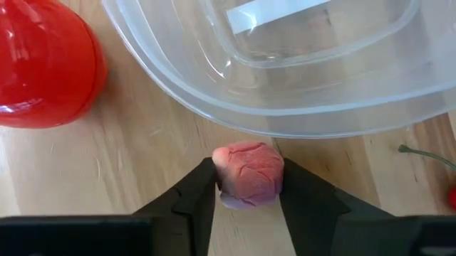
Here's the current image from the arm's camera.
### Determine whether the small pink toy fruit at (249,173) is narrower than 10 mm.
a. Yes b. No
b

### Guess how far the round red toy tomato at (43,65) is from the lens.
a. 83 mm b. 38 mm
a

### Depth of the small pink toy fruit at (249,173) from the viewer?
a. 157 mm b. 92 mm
b

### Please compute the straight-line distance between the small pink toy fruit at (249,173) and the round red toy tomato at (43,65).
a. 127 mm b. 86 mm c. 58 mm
b

